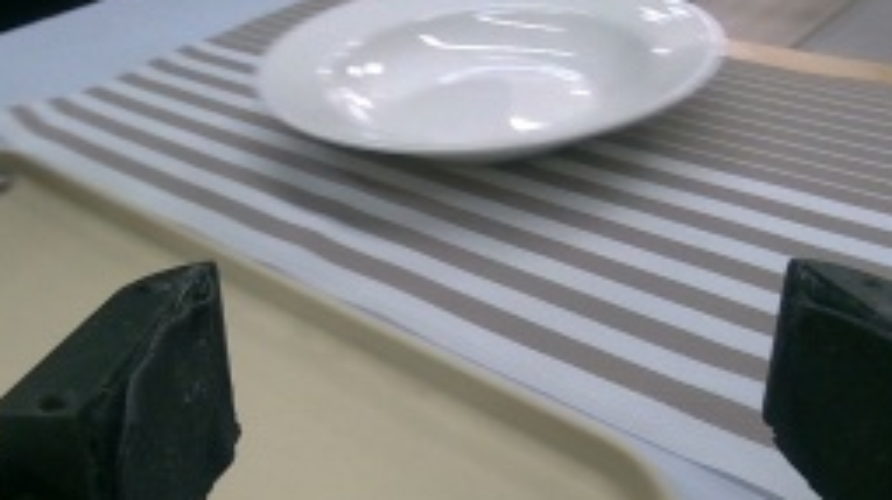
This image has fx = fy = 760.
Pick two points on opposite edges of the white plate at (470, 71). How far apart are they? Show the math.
Real size ≈ 20.4 cm
Opposite edges: (260, 68), (715, 68)
Apparent size = 715 − 260 = 455 px
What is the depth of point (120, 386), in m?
0.074
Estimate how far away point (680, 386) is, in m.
0.226
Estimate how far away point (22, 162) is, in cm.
35.5
